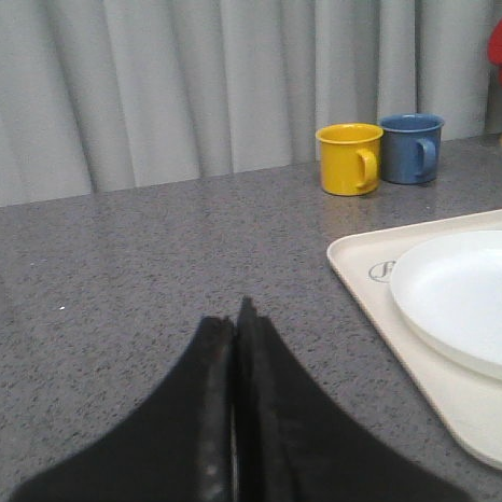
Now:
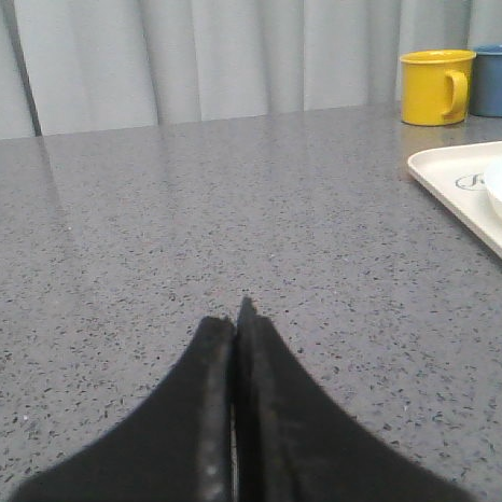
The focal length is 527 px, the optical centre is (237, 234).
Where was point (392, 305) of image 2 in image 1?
hidden
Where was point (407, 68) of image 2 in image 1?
[323, 145]
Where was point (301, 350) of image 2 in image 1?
hidden
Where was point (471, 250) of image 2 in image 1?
[381, 357]
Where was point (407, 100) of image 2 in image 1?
[326, 172]
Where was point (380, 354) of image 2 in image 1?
hidden
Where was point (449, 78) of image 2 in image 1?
[360, 157]
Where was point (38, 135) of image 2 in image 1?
out of view
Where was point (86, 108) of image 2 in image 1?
[18, 181]
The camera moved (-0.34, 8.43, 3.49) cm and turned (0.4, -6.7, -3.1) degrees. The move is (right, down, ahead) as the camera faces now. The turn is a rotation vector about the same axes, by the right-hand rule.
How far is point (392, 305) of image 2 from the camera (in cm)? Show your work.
Same point in image 1: hidden, so can't triangulate
Depth ≈ 27.2 cm
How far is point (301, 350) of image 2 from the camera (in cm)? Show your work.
Same point in image 1: hidden, so can't triangulate
Depth ≈ 24.5 cm
